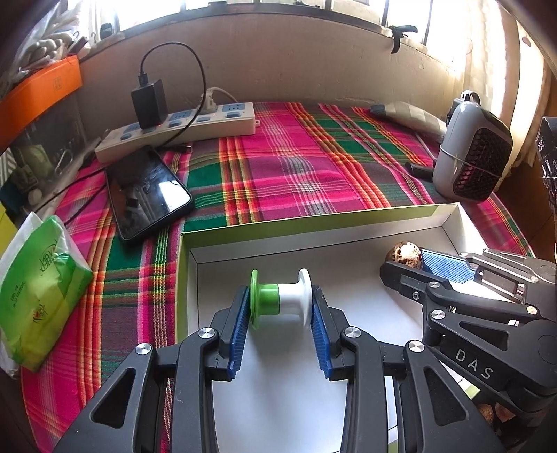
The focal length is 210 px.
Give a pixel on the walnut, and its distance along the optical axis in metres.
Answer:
(405, 256), 0.129 metres

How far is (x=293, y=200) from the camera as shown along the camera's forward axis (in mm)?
190

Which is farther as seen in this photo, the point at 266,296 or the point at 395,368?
the point at 266,296

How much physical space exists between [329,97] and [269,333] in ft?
1.544

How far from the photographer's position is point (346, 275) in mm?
146

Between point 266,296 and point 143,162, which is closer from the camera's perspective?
point 266,296

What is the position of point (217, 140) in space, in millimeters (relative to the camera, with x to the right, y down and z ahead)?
(-80, -127, 254)

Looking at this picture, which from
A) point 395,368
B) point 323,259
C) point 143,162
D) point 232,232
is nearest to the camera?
point 395,368

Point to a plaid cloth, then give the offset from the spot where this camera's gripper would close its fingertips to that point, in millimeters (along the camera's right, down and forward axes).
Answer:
(296, 157), offset (21, -127, 105)

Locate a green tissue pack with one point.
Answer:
(38,293)

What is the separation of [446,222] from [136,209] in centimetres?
30.5

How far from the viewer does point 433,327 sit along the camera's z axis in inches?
2.62

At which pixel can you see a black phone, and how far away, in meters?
(149, 195), 0.177 meters

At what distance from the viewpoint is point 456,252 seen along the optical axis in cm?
16.1

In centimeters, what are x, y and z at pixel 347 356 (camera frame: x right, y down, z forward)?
(2.6, 4.5, 6.9)

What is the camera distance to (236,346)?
76mm

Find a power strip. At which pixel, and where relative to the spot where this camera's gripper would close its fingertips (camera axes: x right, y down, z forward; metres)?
(204,130), offset (-0.098, -0.176, 0.117)

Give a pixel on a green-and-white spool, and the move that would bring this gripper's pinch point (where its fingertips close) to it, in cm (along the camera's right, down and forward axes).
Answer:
(281, 299), offset (0.2, -0.3, -2.4)

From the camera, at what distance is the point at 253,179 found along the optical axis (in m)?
0.205

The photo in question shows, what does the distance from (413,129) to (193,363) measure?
482 millimetres

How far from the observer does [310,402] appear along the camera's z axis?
0.095 meters

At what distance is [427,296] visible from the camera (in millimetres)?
91

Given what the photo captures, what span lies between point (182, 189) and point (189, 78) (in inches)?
11.73
